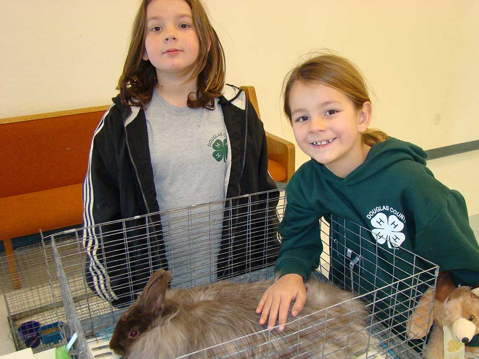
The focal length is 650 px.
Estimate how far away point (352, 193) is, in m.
1.268
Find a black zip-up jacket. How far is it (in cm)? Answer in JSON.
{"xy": [136, 198], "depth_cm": 144.7}
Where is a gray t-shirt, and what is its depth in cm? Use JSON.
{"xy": [189, 182], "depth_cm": 149.5}
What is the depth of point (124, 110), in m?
1.426
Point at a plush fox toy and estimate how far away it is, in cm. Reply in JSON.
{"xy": [452, 315], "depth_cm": 117.2}
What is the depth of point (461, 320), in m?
1.145
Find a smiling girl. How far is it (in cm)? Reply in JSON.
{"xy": [364, 201], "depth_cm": 125.2}
